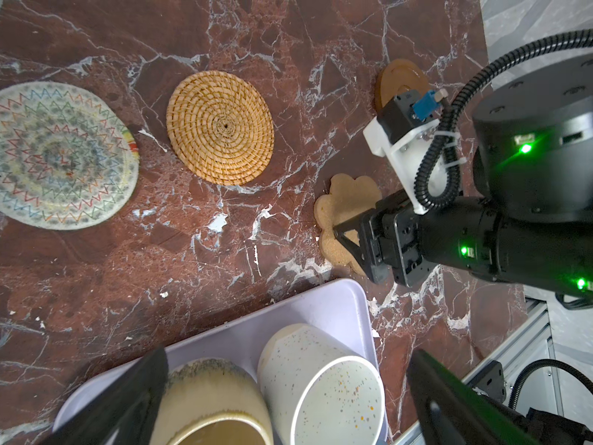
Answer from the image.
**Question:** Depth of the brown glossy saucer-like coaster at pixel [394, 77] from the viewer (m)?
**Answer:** 0.353 m.

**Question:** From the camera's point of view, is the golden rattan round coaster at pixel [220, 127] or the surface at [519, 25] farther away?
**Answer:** The surface at [519, 25] is deeper.

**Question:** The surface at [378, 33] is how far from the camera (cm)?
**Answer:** 35.5 cm, roughly.

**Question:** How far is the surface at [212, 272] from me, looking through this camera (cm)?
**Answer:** The depth is 24.5 cm.

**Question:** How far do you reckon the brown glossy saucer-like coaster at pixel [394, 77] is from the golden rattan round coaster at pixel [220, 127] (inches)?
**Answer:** approx 10.1 in

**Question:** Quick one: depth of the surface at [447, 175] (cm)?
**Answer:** 20.6 cm, roughly.

